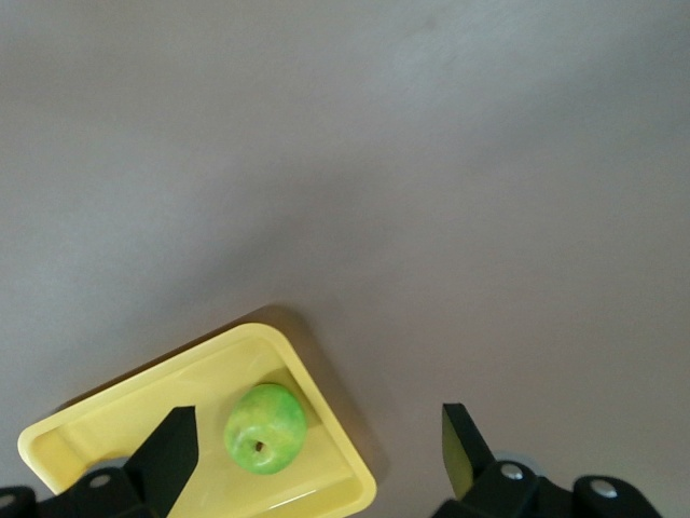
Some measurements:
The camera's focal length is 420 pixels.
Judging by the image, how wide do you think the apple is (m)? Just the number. 0.081
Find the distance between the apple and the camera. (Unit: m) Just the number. 0.391
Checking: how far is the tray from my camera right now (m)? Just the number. 0.459
